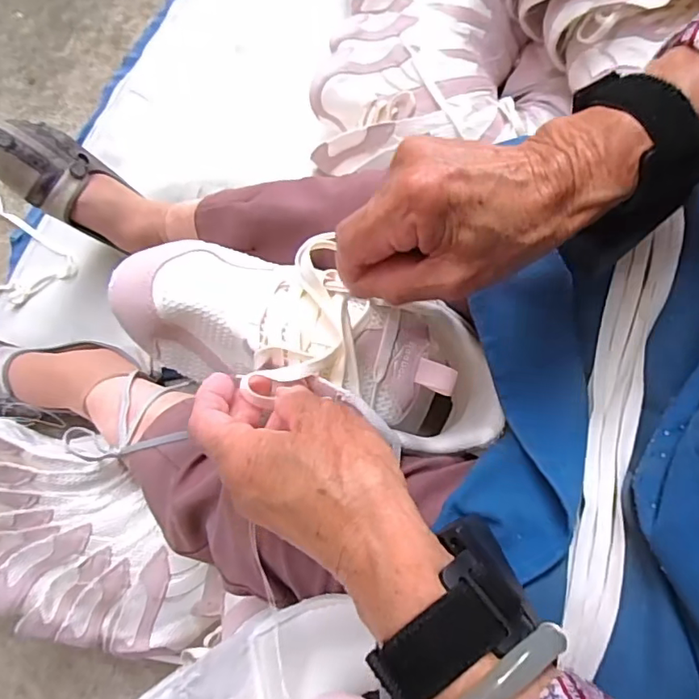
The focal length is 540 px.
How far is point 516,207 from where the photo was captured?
22.8 centimetres

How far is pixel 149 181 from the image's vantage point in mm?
752

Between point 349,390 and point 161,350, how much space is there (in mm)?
125

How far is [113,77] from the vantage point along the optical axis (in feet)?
2.732

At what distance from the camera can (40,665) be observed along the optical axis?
0.584m

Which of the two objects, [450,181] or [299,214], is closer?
[450,181]

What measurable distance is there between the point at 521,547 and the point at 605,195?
181 millimetres

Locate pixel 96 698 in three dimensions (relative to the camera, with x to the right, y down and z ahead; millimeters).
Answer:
(-267, 369, 570)

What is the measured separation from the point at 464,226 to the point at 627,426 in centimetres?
17.0

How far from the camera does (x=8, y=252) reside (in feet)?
2.425

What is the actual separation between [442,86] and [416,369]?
1.478 ft

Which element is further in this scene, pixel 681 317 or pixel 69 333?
pixel 69 333

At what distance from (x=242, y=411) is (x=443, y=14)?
602 millimetres

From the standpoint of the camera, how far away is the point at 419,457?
329mm

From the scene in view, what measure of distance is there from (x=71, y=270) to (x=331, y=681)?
2.057ft

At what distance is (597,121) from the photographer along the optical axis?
23.5 centimetres

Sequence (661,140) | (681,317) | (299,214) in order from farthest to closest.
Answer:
(299,214) → (681,317) → (661,140)

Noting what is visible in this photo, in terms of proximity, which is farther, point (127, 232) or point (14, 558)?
point (127, 232)

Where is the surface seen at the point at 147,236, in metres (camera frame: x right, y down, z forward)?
(-0.226, -0.126, 0.602)

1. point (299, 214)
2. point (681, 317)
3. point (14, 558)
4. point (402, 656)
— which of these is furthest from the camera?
point (14, 558)

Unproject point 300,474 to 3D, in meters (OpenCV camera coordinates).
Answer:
(-0.019, 0.050, 0.215)

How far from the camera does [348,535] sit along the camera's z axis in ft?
0.663

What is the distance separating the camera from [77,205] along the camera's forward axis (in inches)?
23.65
